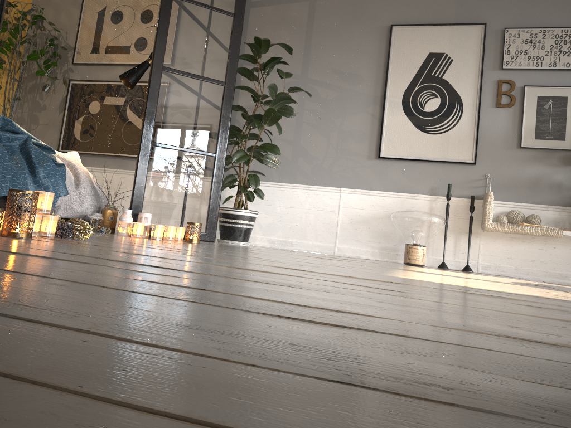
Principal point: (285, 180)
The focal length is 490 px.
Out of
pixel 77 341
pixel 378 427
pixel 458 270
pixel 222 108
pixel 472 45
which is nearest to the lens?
pixel 378 427

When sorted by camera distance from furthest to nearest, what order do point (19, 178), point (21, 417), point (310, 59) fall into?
1. point (310, 59)
2. point (19, 178)
3. point (21, 417)

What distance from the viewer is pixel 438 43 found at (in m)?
4.34

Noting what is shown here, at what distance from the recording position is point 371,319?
2.92ft

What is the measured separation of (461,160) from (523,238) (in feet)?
2.59

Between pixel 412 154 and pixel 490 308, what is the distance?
120 inches

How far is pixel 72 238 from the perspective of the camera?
2.30 metres

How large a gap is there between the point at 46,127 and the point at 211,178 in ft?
9.17

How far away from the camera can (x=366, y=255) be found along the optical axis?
4.27 m

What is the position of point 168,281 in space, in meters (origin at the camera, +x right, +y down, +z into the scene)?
(-0.26, 0.23, 1.11)

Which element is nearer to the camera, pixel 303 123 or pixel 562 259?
pixel 562 259

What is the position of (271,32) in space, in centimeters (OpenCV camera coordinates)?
(-13, -145, 484)

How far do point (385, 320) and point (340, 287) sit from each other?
0.54 meters

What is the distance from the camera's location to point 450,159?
4176 millimetres

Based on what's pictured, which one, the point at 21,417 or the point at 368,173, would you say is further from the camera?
the point at 368,173

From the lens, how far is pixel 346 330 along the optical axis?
0.77 meters

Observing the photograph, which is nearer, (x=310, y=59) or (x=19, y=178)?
(x=19, y=178)

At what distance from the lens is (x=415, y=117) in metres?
4.31

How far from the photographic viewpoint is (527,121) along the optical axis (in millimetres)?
4047

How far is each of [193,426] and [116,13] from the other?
568cm

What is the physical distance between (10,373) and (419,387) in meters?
0.36

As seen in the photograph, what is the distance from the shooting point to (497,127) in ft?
13.5

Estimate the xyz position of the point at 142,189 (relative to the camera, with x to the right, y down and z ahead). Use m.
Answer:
(-1.00, 0.07, 3.44)
